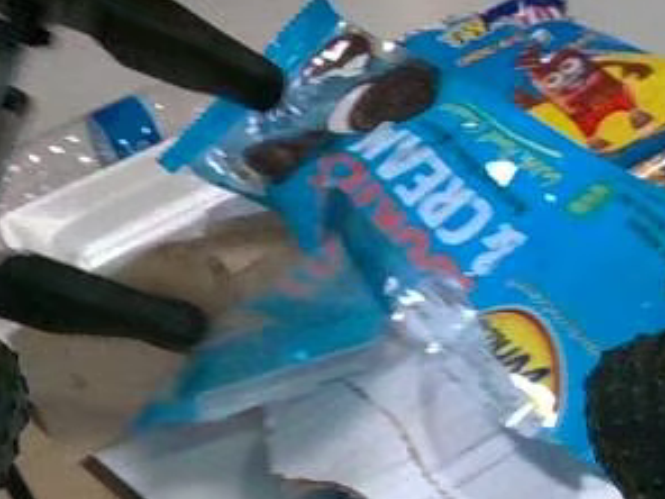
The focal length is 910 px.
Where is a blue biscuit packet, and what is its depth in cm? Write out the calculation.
Position in the image: (515, 250)
Endpoints: (411, 335), (553, 130)
Span in the image = √((553 - 411)² + (335 - 130)²) = 249 px
Actual span ≈ 6.9 cm
Depth = focal length · actual span / span in the image = 910 · 6.9 / 249 = 25.2 cm
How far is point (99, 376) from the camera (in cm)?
29.7
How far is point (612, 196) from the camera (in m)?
0.23
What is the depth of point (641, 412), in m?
0.09
